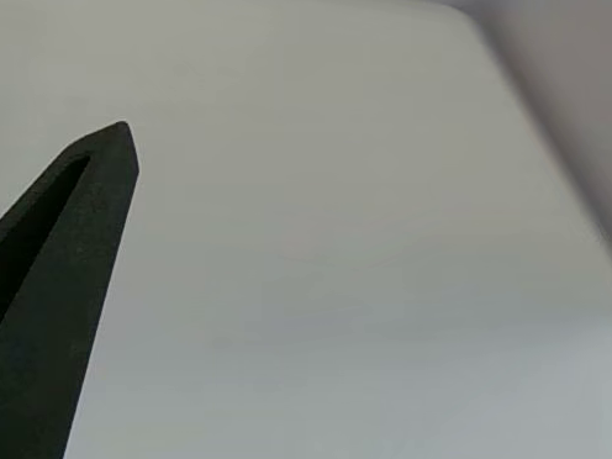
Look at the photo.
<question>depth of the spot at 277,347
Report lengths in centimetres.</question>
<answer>38.9 cm</answer>
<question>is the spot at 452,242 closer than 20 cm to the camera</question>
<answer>no</answer>
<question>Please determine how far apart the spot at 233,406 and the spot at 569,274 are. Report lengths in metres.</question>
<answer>0.224 m</answer>
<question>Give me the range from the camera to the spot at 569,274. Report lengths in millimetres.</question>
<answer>468 mm</answer>
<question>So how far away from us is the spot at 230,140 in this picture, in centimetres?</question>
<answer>52.3 cm</answer>
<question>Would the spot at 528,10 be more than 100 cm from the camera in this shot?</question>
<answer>no</answer>
